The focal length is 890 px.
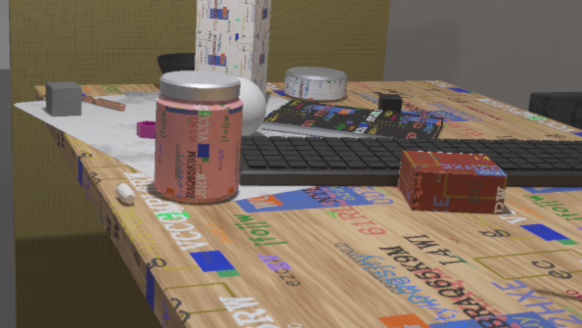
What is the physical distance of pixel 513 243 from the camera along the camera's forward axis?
0.704m

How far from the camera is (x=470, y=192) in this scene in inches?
30.13

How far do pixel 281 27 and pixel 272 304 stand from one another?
1011 mm

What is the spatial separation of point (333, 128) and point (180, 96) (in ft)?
1.011

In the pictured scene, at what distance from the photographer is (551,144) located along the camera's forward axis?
0.969 meters

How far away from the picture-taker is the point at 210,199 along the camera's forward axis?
74.5 centimetres

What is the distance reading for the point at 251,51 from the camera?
102.5 centimetres

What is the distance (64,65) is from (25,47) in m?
0.064

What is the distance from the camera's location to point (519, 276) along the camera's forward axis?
0.638 meters

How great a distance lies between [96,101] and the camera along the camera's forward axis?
1.083 metres

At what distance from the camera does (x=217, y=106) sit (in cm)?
72.6

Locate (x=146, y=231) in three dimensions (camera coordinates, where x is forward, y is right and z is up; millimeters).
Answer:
(674, -110, -51)

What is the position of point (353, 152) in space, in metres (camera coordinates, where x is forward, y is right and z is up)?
(0.887, 0.062, 0.012)

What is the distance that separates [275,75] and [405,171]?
76.8 centimetres
